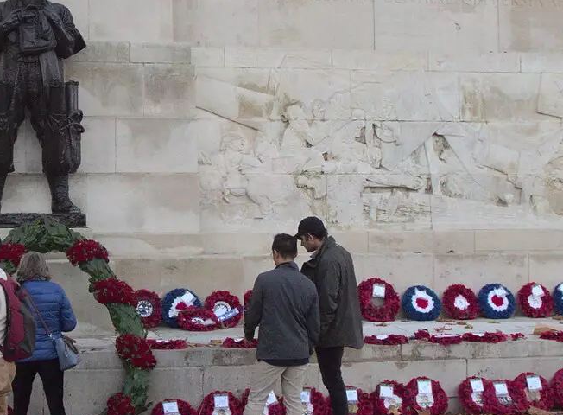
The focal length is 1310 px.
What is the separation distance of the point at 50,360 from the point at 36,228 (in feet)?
8.33

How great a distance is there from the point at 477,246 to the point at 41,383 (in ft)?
20.3

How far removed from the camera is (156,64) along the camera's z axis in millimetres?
13483

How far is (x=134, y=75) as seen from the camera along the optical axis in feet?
44.0

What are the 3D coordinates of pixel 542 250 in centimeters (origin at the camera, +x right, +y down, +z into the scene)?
(285, 46, 1464)

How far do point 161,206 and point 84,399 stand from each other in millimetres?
3335

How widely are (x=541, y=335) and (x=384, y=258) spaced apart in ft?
7.67

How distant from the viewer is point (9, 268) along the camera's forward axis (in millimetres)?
10342

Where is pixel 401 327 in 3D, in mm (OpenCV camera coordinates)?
(1131, 1129, 12714)

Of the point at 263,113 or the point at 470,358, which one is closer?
the point at 470,358

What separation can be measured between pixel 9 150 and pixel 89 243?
2018 mm

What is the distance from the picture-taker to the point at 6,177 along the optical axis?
509 inches

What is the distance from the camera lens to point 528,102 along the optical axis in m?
15.1

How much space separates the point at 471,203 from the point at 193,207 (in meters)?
3.23

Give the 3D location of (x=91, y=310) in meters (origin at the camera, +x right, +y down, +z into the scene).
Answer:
(-1.79, 0.97, 12.37)

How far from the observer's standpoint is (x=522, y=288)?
1387cm

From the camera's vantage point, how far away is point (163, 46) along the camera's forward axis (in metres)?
13.6

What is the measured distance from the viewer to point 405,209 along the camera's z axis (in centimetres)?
1441

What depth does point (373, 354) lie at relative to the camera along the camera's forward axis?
1126cm

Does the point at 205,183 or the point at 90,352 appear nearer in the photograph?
the point at 90,352
